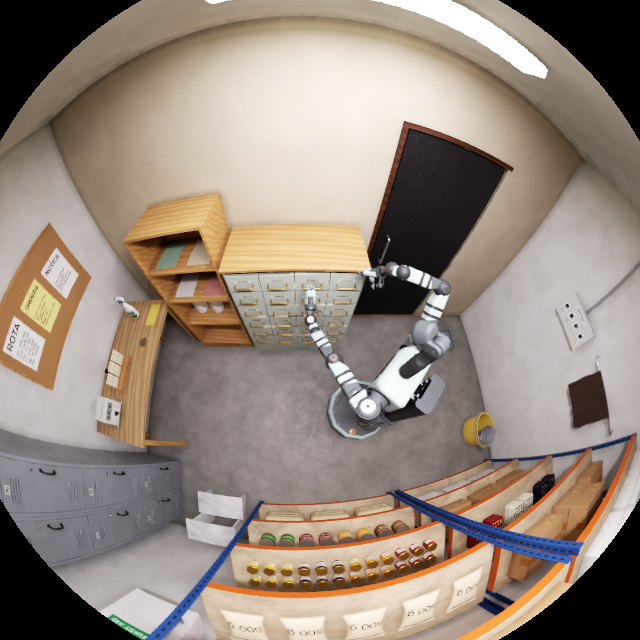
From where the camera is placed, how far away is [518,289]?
1.570m

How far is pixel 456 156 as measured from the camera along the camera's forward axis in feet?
2.876

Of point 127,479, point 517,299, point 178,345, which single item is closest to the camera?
point 127,479

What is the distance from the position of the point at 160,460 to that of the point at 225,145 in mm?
2393

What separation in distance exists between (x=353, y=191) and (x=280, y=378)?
5.639 ft

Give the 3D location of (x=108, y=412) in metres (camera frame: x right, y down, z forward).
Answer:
(-1.453, 0.635, 0.919)

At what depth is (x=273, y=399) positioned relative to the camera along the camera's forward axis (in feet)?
6.434

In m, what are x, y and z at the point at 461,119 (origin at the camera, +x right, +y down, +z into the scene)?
(0.762, -1.080, 0.654)

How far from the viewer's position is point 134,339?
134.7 centimetres

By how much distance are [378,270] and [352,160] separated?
2.101 feet

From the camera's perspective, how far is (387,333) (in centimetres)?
239.2

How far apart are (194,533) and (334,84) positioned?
2848 mm

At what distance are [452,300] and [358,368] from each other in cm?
137.0

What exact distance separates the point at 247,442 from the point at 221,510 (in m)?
0.704

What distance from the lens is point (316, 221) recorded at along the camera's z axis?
1.352 m

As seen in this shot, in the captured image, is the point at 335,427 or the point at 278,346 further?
the point at 278,346

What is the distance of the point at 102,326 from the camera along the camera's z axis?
118.4 cm

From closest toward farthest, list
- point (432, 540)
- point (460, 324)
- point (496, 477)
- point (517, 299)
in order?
point (432, 540) < point (496, 477) < point (517, 299) < point (460, 324)

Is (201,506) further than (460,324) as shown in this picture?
No

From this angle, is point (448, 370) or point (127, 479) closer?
point (127, 479)

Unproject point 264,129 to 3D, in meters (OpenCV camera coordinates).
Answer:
(-0.276, -0.948, 0.786)

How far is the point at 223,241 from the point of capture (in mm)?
1246

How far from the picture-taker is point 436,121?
706 millimetres
